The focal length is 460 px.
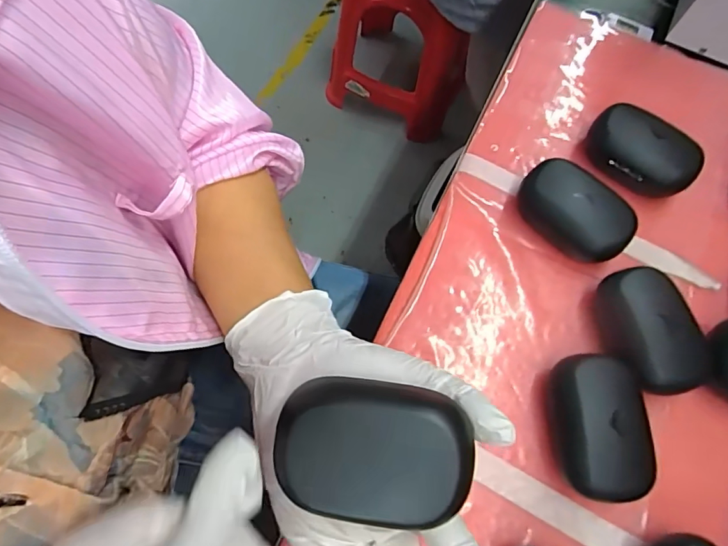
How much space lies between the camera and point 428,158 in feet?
4.344

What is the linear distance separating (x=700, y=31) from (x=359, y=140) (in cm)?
99.9

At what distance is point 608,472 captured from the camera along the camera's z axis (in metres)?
0.266

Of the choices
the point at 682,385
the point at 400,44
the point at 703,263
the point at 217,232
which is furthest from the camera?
the point at 400,44

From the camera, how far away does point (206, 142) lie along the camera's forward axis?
0.278m

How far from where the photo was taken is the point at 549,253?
13.80 inches

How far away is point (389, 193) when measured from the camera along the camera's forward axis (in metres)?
1.316

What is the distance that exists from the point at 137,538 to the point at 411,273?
0.754ft

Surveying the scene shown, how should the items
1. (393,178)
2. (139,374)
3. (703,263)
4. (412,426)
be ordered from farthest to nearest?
(393,178)
(703,263)
(139,374)
(412,426)

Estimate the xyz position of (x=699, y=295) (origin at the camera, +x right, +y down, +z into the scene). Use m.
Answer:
(0.257, 0.017, 0.350)

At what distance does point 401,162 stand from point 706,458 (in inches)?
44.50

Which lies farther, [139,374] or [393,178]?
[393,178]

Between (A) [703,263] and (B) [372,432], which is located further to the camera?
(A) [703,263]

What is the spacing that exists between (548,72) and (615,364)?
0.928ft

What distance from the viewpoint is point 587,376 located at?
0.280m

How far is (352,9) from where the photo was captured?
1.088 metres

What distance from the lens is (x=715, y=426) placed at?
30.8 cm

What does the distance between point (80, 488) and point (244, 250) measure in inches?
5.41

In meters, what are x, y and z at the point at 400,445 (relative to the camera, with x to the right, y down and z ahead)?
(0.015, 0.071, 0.189)

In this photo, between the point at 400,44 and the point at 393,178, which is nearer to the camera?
the point at 393,178

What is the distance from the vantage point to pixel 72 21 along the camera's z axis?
15.2 cm

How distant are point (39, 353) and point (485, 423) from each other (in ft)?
0.586

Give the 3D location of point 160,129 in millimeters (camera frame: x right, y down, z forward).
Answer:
(-85, -60, 192)
